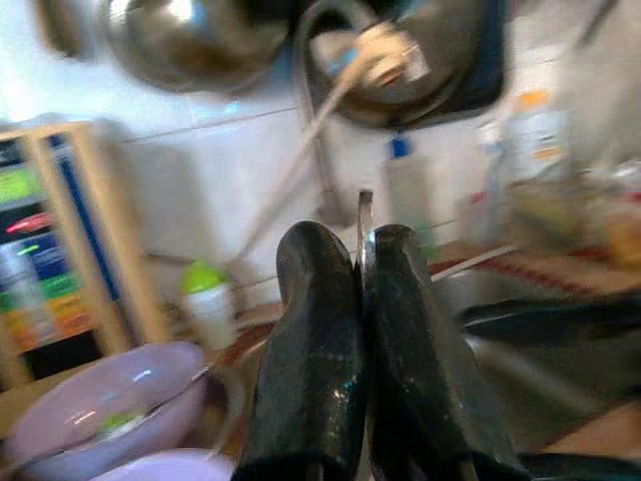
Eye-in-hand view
Measure the straight-line distance from the surface at column 214, row 236 to the thin metal spoon handle at column 365, row 233. Reply in plain English.
Answer:
That's roughly 51.5 cm.
Which of the thin metal spoon handle at column 365, row 233 or the surface at column 33, row 318 is the shorter distance from the camera? Reply in plain English.
Answer:
It looks like the thin metal spoon handle at column 365, row 233 is nearer.
Tell me how far into the scene the surface at column 321, row 60 sits, measured from the camera. Reply in plain English.
Answer:
Roughly 54.4 cm from the viewpoint.
Who's farther from the camera here, the surface at column 378, row 250 or the surface at column 24, row 264? Reply in plain English.
Answer:
The surface at column 24, row 264 sits farther back.
Am I right that the surface at column 103, row 81 is closer to the camera than the surface at column 220, row 437, or not?
Answer:
No.
Say the depth of the surface at column 214, row 236. Reply in plain English.
Answer:
The camera is 57.6 cm from the surface at column 214, row 236.
If you measured straight from the surface at column 220, row 437 to the surface at column 103, row 81 with a ruler, what would you get? Reply in plain English.
Answer:
About 44.3 cm.
